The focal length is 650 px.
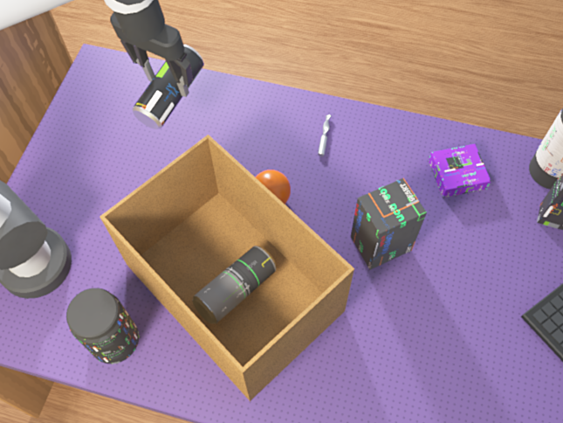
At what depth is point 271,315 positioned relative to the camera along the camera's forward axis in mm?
1010

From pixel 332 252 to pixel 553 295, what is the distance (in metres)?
0.383

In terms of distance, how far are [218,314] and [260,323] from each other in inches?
3.13

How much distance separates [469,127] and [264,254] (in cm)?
45.8

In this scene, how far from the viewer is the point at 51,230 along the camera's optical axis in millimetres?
1048

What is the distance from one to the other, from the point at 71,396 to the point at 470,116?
4.606ft

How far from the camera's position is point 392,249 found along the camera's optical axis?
3.316 feet

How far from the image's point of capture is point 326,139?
115.2cm

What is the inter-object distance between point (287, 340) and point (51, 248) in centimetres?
42.6

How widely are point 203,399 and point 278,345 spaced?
0.608ft

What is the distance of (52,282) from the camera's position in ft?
3.325

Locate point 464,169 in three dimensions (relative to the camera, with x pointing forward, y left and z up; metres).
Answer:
(1.098, -0.309, 0.070)

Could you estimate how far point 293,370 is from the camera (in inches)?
38.32

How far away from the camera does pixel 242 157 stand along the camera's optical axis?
114.9 centimetres

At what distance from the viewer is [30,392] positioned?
1534mm

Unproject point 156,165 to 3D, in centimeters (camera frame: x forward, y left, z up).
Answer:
(114.4, 22.1, 8.1)

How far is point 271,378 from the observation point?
3.139 ft

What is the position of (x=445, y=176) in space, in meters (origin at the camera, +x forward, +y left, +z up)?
(1.092, -0.275, 0.058)
